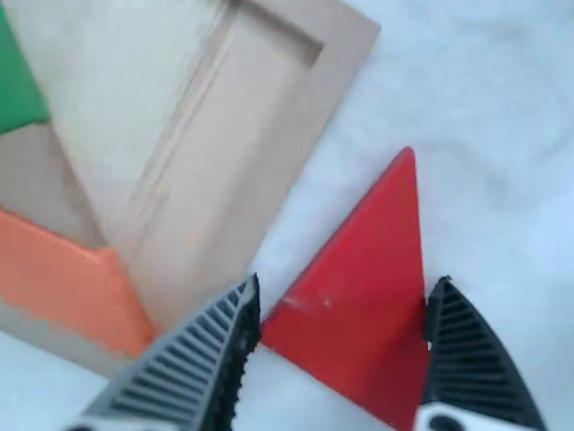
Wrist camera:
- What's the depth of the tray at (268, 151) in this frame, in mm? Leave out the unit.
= 114
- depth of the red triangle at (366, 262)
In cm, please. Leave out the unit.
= 11.5
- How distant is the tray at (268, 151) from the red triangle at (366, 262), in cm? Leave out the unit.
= 4.1
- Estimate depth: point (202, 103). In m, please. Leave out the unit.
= 0.111
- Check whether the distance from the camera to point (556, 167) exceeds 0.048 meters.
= yes
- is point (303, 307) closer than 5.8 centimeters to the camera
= no
